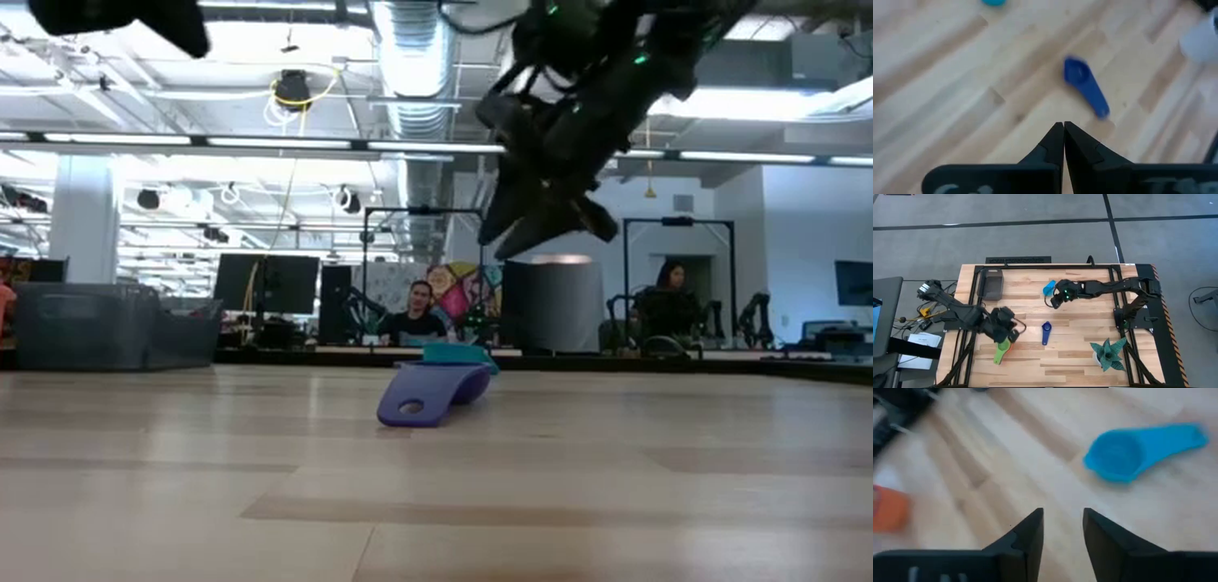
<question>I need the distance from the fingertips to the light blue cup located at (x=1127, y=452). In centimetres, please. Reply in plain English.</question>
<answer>It measures 13.7 centimetres.</answer>
